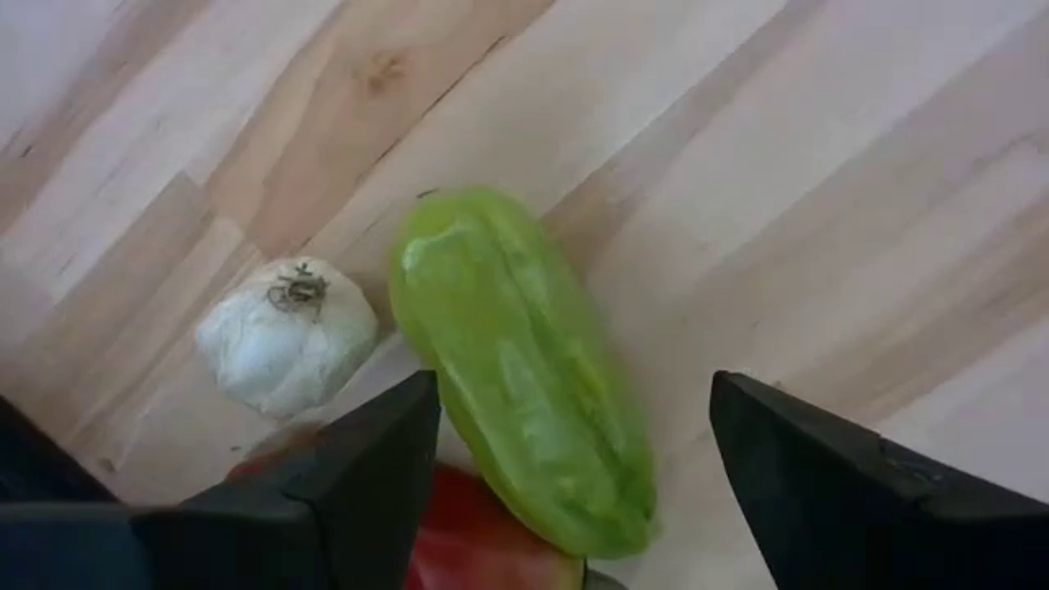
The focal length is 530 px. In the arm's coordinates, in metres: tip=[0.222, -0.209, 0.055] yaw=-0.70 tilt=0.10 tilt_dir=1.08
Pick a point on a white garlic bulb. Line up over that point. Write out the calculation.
White garlic bulb: at (286, 336)
Spot straight below the gripper: (571, 351)
Offset right in the picture ≈ -0.072 m
Offset up in the picture ≈ 0.003 m
Picture right, in the arm's axes = (cos(yaw), sin(yaw)) = (cos(-0.70), sin(-0.70)) = (0.765, -0.644)
Picture up, in the arm's axes = (-sin(yaw), cos(yaw)) = (0.644, 0.765)
Move = offset right × picture right + offset up × picture up = -0.072 × (0.765, -0.644) + 0.003 × (0.644, 0.765) = (-0.053, 0.049) m
Target = tip + move = (0.222, -0.209) + (-0.053, 0.049) = (0.169, -0.160) m
Distance to move = √((-0.053)² + 0.049²) = 0.072 m
Lined up before moving (within 0.02 m)? 0.072 ≥ 0.02, so no
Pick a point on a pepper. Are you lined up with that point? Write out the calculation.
Pepper: at (489, 302)
Spot straight below the gripper: (571, 351)
Offset right in the picture ≈ -0.020 m
Offset up in the picture ≈ 0.013 m
Picture right, in the arm's axes = (cos(yaw), sin(yaw)) = (cos(-0.70), sin(-0.70)) = (0.765, -0.644)
Picture up, in the arm's axes = (-sin(yaw), cos(yaw)) = (0.644, 0.765)
Move = offset right × picture right + offset up × picture up = -0.020 × (0.765, -0.644) + 0.013 × (0.644, 0.765) = (-0.007, 0.023) m
Target = tip + move = (0.222, -0.209) + (-0.007, 0.023) = (0.215, -0.186) m
Distance to move = √((-0.007)² + 0.023²) = 0.024 m
Lined up (within 0.02 m)? 0.024 ≥ 0.02, so no
